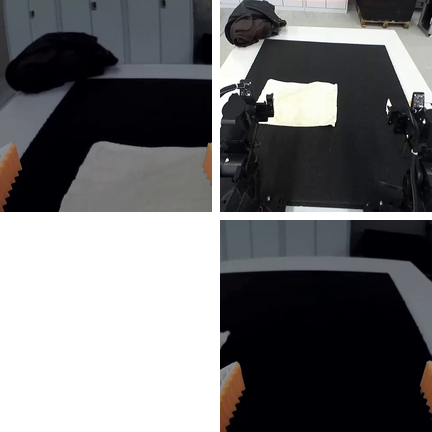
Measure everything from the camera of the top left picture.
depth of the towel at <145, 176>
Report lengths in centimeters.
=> 39.5 cm
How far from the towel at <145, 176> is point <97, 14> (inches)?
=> 127.6 in
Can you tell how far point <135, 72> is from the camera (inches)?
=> 39.5 in
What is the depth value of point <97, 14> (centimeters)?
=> 329.0 cm
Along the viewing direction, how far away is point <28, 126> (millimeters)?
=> 630 mm
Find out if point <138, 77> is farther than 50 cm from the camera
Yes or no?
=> yes
